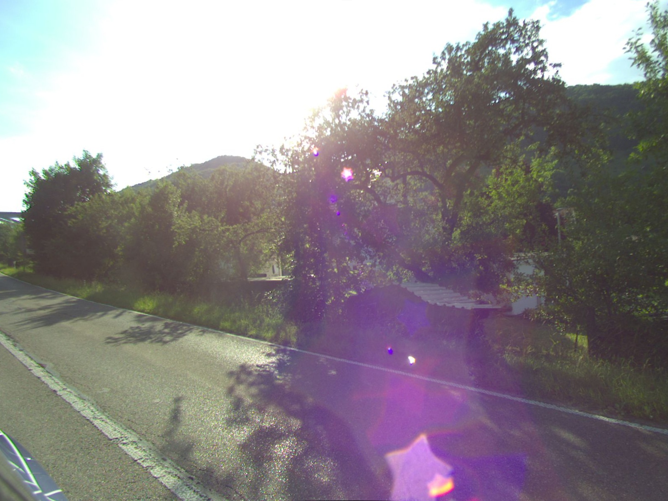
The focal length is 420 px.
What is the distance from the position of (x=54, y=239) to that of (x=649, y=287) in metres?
32.2

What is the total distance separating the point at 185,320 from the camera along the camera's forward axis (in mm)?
9627

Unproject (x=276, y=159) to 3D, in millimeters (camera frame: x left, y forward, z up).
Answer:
(1636, 12008, 2526)

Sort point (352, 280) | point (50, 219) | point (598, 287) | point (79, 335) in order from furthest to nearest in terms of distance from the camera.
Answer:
1. point (50, 219)
2. point (352, 280)
3. point (79, 335)
4. point (598, 287)

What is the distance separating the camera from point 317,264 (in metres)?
9.99

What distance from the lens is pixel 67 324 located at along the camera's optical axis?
30.8ft

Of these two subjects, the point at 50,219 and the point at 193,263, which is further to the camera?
the point at 50,219

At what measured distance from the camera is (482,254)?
1034 centimetres

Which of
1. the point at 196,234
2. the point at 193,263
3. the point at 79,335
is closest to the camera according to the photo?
the point at 79,335

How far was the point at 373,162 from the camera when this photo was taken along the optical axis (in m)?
10.6

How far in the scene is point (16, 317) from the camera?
10.8 meters

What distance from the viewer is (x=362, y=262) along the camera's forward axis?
9217 mm

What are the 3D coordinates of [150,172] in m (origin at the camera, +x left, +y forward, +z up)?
(10.47, 24.29, 4.37)

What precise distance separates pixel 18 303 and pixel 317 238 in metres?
11.4

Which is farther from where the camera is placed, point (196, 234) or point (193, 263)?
point (193, 263)

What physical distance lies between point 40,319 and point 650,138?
41.8ft

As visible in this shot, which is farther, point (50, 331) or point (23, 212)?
point (23, 212)

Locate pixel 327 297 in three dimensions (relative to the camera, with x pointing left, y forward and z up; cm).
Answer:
(12, 916, -100)

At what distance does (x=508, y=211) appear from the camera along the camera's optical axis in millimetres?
11133

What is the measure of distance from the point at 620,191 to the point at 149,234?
16620 millimetres

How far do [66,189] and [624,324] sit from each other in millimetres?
33127

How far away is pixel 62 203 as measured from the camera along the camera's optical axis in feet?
94.5

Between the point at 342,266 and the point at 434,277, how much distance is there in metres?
2.60
